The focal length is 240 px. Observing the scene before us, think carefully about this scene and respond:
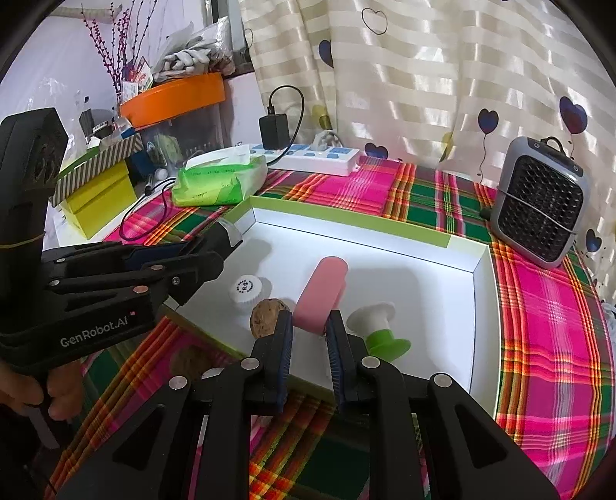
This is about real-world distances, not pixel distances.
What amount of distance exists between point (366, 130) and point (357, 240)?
278 mm

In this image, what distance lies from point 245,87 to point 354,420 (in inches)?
24.28

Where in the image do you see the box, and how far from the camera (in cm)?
(477, 269), 17.0 cm

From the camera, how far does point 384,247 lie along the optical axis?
213mm

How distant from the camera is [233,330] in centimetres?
16.6

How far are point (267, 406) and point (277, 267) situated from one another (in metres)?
0.154

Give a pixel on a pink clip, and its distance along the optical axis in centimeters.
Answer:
(322, 294), 12.3 centimeters

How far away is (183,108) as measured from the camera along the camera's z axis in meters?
0.362

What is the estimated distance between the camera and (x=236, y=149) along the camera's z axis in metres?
0.294

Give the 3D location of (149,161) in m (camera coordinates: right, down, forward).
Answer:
(-0.399, -0.244, 0.466)

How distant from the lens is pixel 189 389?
61 millimetres

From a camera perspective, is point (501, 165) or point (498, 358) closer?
point (498, 358)

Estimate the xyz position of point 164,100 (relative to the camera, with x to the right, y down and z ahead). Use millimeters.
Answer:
(-276, -306, 322)

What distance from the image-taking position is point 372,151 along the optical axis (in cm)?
40.9

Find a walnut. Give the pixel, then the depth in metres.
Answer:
(266, 314), 0.144 metres

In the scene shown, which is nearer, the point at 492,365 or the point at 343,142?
the point at 492,365

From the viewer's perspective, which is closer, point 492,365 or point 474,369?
point 492,365

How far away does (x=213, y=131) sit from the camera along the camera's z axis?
1.608 feet

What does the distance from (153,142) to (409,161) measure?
55.2 centimetres

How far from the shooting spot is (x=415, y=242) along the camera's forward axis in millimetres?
195

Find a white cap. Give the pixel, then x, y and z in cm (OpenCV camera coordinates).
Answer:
[245,290], at (-4.6, 2.4, 17.0)
